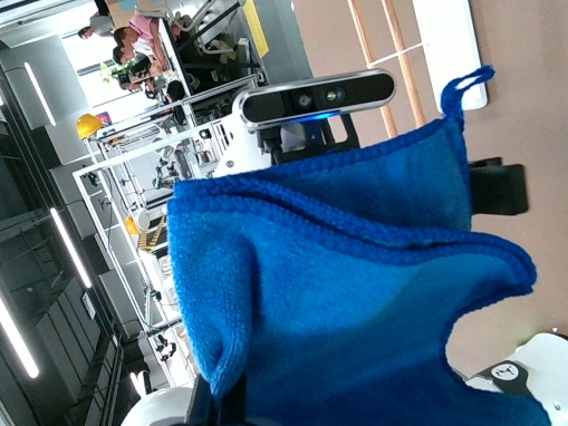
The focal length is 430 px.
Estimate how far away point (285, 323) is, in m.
0.15
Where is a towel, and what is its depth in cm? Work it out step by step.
Pixel: (337, 306)
Edges: (191, 345), (536, 270)
Span in the image = sqrt((536 - 191)^2 + (345 - 270)^2) = 353 px
Physical span ≈ 13.4 cm
Depth = focal length * physical span / span in the image = 430 * 13.4 / 353 = 16.3 cm
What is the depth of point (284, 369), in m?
0.16
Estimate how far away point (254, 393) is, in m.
0.16
